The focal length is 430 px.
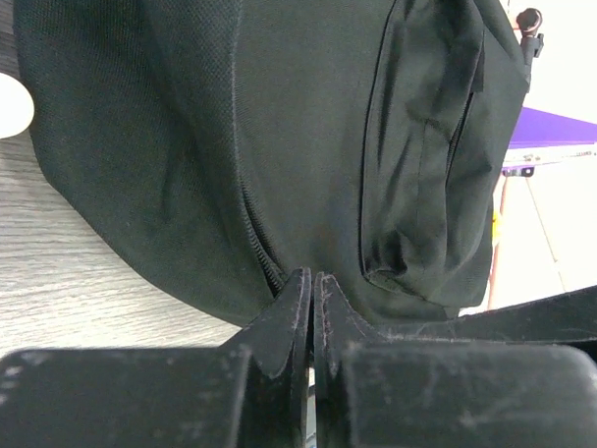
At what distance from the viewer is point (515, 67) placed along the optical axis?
36.6cm

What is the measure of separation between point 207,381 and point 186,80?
0.409 feet

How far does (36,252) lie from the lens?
0.661ft

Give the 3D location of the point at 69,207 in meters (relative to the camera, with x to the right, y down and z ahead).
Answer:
(-0.111, -0.008, 0.210)

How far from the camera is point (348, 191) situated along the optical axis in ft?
0.872

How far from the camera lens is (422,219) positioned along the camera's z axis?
29.2cm

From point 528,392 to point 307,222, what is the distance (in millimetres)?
216

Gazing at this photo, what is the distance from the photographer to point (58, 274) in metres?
0.211

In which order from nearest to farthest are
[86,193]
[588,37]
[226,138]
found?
[226,138]
[86,193]
[588,37]

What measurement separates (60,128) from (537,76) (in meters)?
0.845

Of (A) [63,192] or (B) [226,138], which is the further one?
(A) [63,192]

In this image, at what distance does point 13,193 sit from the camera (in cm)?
19.1

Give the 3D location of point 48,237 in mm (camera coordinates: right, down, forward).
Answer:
(-118, 6, 205)

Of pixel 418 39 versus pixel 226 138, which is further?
pixel 418 39

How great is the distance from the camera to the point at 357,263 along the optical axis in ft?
0.854

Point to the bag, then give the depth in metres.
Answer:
(294,135), 0.242 metres

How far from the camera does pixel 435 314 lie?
0.313 metres

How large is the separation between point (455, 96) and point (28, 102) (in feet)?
0.848
